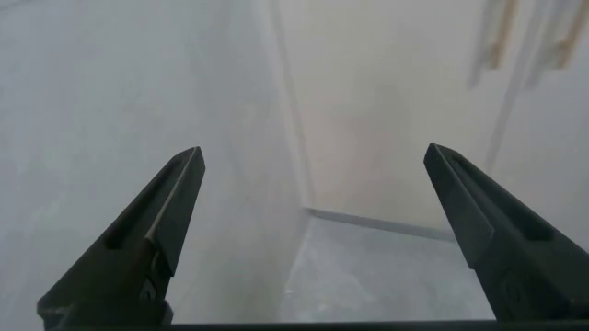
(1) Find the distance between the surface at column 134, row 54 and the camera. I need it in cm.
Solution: 33.5 cm
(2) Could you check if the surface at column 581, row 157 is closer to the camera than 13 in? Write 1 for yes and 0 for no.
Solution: 0
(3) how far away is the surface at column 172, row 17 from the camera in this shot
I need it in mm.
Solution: 373 mm
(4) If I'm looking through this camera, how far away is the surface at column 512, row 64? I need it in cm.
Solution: 45.4 cm
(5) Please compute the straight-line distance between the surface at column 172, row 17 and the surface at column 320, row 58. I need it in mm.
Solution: 273 mm
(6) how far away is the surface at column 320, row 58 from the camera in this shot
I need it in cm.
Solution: 55.6 cm
